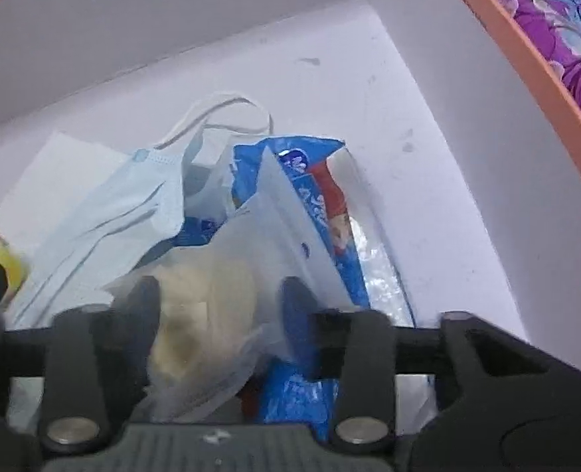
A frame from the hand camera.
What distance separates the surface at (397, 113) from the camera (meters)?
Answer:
Depth: 0.273 m.
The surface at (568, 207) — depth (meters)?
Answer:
The camera is 0.136 m from the surface at (568, 207).
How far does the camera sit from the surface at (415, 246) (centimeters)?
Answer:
Estimated at 23.9 cm.
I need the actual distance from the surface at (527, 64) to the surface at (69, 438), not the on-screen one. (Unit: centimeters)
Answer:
roughly 14.9 cm
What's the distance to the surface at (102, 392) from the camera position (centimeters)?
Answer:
Approximately 6.6 cm.
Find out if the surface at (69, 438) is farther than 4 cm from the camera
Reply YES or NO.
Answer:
YES.
